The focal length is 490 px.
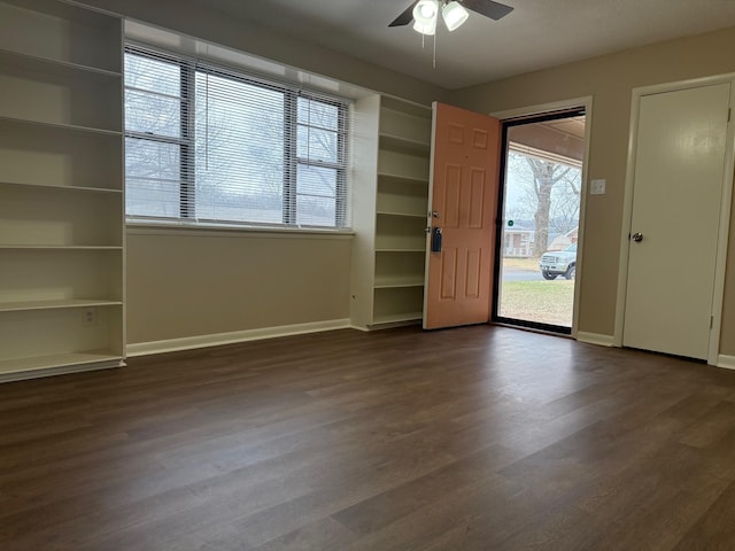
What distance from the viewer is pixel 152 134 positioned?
3432 mm

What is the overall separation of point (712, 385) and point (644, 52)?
8.74ft

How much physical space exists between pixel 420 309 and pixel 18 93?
380 cm

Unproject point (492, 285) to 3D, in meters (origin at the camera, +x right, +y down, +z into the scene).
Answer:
(1.33, 0.10, 5.19)

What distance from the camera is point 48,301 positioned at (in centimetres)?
298

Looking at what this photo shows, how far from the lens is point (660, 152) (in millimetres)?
3889

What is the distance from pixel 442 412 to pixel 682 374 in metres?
2.00

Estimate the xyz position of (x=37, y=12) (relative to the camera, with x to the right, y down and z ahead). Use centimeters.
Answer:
(-197, -157, 289)

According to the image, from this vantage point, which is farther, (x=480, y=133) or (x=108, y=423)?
(x=480, y=133)

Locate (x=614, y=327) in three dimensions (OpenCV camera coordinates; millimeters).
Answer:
(2133, 450, 4188)

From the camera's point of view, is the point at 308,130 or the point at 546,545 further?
the point at 308,130

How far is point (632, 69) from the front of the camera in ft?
13.3

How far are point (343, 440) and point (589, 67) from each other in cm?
396

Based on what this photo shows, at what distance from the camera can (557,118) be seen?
15.3ft

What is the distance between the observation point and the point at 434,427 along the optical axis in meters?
2.27

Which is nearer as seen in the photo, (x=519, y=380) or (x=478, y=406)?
(x=478, y=406)

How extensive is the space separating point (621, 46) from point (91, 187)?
13.7ft

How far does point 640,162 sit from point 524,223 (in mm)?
1492

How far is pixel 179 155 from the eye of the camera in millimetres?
3592

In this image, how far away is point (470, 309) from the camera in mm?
4961

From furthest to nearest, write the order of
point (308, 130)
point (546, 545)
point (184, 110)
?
point (308, 130), point (184, 110), point (546, 545)

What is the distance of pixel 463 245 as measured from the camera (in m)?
4.80

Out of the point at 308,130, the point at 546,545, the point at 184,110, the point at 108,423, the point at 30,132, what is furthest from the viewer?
the point at 308,130
